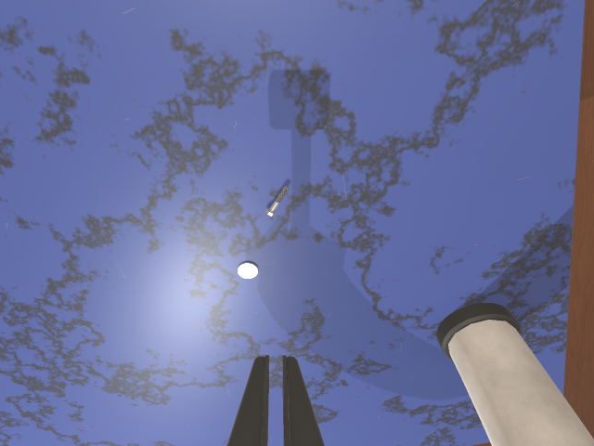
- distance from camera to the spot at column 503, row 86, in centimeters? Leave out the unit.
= 28.7
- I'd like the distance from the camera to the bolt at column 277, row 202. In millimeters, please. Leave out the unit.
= 323
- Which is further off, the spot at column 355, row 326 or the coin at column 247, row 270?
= spot at column 355, row 326
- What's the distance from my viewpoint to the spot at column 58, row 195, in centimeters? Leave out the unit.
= 31.0
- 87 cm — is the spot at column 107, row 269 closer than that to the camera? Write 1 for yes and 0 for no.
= 1
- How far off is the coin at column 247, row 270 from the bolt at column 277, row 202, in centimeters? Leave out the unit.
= 9.2
